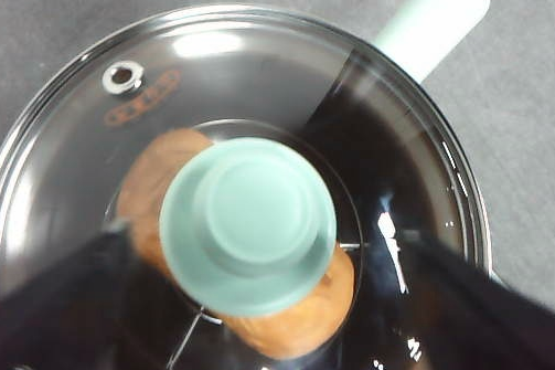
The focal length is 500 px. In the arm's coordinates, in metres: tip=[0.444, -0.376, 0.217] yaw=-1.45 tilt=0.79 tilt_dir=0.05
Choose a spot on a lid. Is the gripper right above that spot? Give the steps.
Lid: pixel (269, 277)
Going straight down, the gripper lands at: (266, 235)
Error right in the picture: about 0.001 m
Error up in the picture: about -0.008 m
Picture right, in the arm's axes = (cos(yaw), sin(yaw)) = (cos(-1.45), sin(-1.45)) = (0.121, -0.993)
Picture up, in the arm's axes = (-sin(yaw), cos(yaw)) = (0.993, 0.121)
Move = error right * picture right + error up * picture up = 0.001 * (0.121, -0.993) + (-0.008) * (0.993, 0.121) = (-0.008, -0.002) m
New position = tip + move = (0.444, -0.376) + (-0.008, -0.002) = (0.436, -0.378) m
Length of the move = sqrt((-0.008)^2 + (-0.002)^2) = 0.008 m
Lined up (within 0.02 m)? 0.008 < 0.02, so yes
